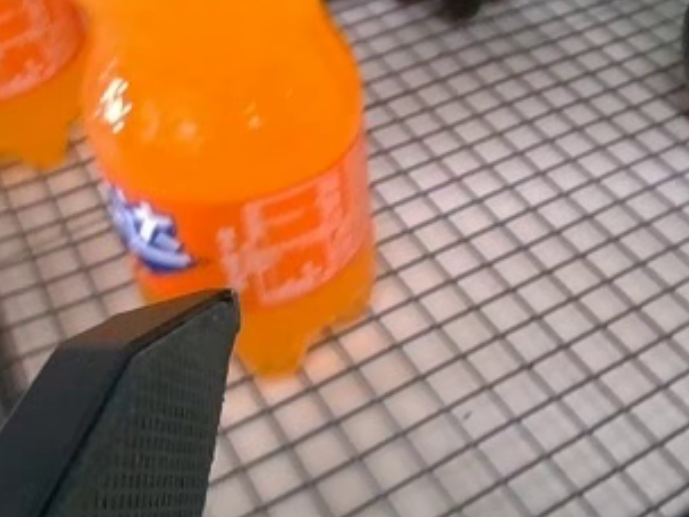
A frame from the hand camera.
Question: Not the pixel distance, the real one: how far is the surface at (x=590, y=252) from the surface at (x=268, y=178)? Tell me briefly.
Answer: The distance is about 11.3 cm.

Question: Between the surface at (x=590, y=252) and the surface at (x=422, y=98), which is further from where the shot was taken? Tell me briefly.
Answer: It would be the surface at (x=422, y=98).

Question: What's the distance between the surface at (x=422, y=98) and the surface at (x=547, y=427)? Tell me briefly.
Answer: approx 14.1 cm

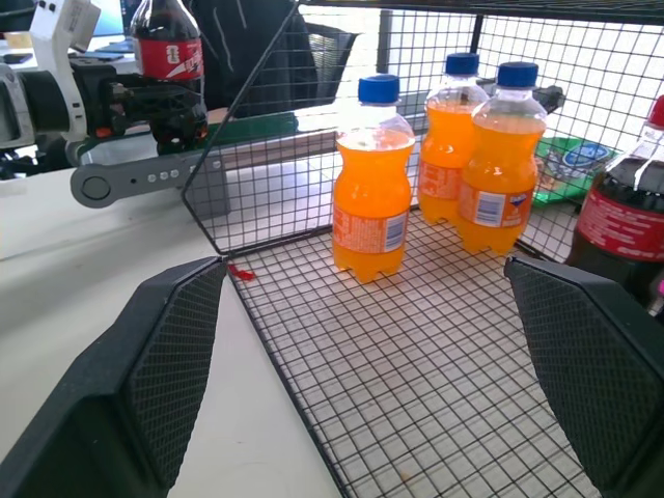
Question: Not the pixel distance, the real one: how far is the surface at (x=523, y=419) from the surface at (x=180, y=129)? Tell me briefly.
Answer: The distance is about 38.2 cm.

Question: Between the surface at (x=523, y=419) and the surface at (x=619, y=299), which is further from where the shot was taken? Tell me briefly.
Answer: It would be the surface at (x=523, y=419).

Question: What's the distance between the surface at (x=43, y=93) and the surface at (x=619, y=299)? Tell me briefly.
Answer: approx 39.2 cm

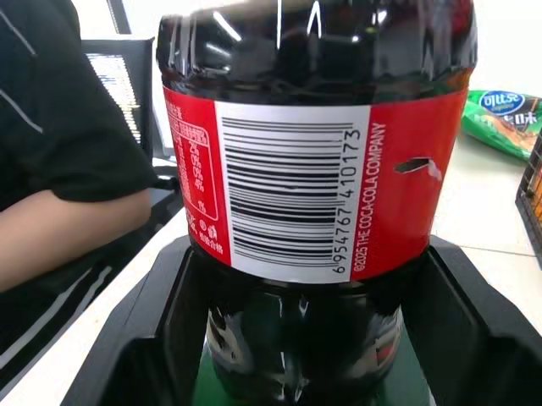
Question: Not the pixel distance, the real one: how far is the surface at (x=64, y=153) from the surface at (x=524, y=143)? Tell me briefly.
Answer: The distance is about 48.2 cm.

Question: Between the surface at (x=524, y=143) and the surface at (x=456, y=315), which is further from where the shot was taken? Tell me briefly.
Answer: It would be the surface at (x=524, y=143).

Question: What's the distance between the surface at (x=223, y=380) and the surface at (x=456, y=315)? Tell me briefly.
Answer: approx 6.2 cm

